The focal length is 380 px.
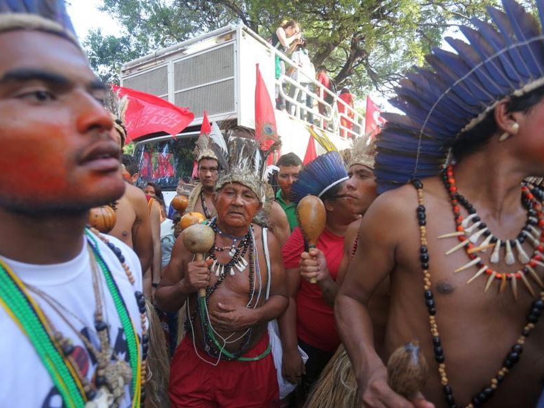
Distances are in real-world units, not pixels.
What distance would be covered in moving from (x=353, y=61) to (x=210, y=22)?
6.51m

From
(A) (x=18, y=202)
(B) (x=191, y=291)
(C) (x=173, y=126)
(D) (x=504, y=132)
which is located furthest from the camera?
(C) (x=173, y=126)

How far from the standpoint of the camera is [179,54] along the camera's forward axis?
10338 millimetres

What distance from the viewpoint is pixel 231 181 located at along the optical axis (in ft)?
8.80

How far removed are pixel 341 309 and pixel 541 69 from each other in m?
1.33

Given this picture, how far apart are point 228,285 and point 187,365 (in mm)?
597

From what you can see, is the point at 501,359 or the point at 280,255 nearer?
the point at 501,359

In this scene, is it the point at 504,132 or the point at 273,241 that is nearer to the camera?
the point at 504,132

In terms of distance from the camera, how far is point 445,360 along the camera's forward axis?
5.16ft

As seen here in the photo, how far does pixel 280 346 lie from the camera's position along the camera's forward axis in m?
2.83

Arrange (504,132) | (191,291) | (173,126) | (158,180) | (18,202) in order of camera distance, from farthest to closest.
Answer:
(158,180) > (173,126) > (191,291) > (504,132) > (18,202)

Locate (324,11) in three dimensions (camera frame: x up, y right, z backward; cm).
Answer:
(691, 190, -1348)

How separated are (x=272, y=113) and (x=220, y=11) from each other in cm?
1075

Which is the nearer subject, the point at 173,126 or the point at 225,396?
the point at 225,396

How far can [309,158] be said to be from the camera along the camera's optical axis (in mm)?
6879

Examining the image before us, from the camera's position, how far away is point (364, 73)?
19533mm

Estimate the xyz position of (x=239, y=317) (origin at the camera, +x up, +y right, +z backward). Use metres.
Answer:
(-0.71, -0.21, -2.37)

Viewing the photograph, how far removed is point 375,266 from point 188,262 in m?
1.30

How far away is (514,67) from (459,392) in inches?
54.6

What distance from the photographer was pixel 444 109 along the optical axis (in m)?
1.70

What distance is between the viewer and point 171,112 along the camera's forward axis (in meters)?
6.89

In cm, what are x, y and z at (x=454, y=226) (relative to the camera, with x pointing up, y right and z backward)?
(-10, 80, -163)

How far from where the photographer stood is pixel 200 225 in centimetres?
233
